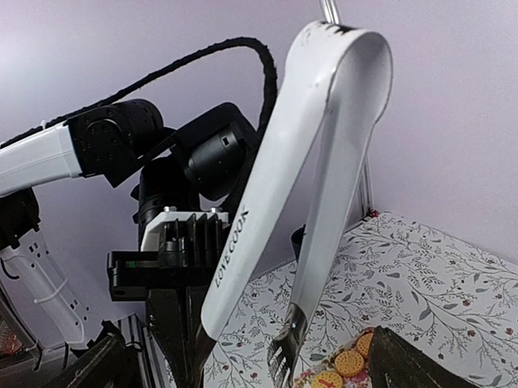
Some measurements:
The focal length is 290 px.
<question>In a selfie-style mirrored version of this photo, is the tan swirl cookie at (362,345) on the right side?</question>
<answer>no</answer>
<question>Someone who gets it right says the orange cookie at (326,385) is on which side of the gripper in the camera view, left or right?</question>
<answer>right</answer>
